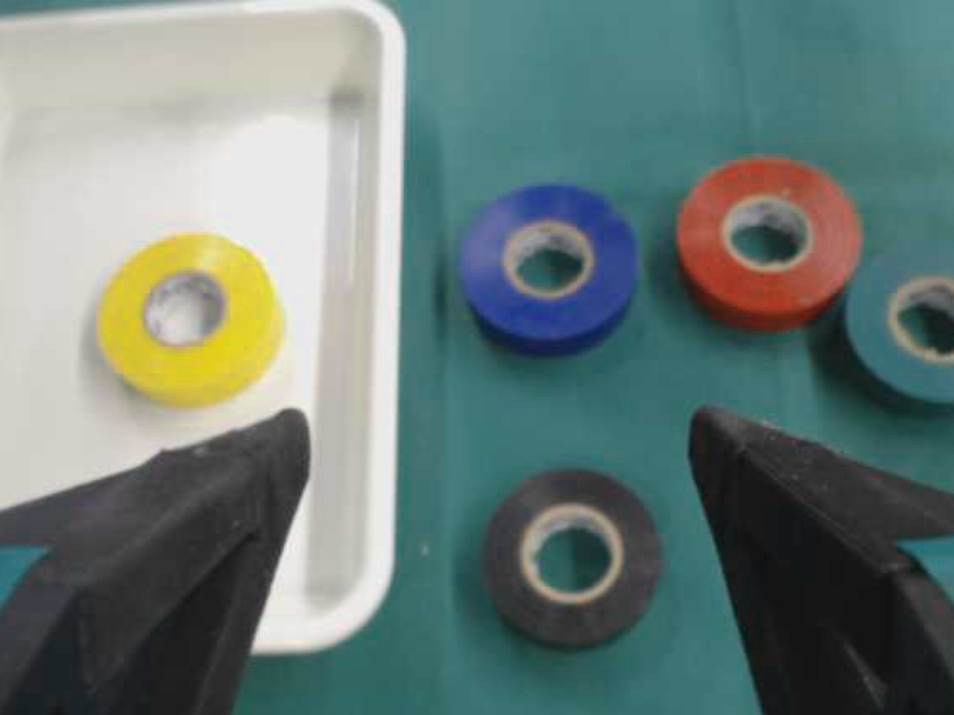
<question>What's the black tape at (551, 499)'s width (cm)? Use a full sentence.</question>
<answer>The estimated width of the black tape at (551, 499) is 6 centimetres.</answer>
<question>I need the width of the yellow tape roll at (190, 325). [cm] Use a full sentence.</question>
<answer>The real width of the yellow tape roll at (190, 325) is roughly 7 centimetres.</answer>
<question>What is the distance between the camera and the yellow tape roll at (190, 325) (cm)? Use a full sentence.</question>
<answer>The yellow tape roll at (190, 325) appears at a camera distance of 45 centimetres.</answer>
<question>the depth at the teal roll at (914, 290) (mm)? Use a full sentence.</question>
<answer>The estimated depth of the teal roll at (914, 290) from the camera is 426 millimetres.</answer>
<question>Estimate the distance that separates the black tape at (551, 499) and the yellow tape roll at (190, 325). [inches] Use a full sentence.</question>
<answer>The real-world distance between the black tape at (551, 499) and the yellow tape roll at (190, 325) is approximately 7 inches.</answer>
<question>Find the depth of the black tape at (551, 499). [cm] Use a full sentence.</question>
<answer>The black tape at (551, 499) is at a depth of 40 centimetres.</answer>
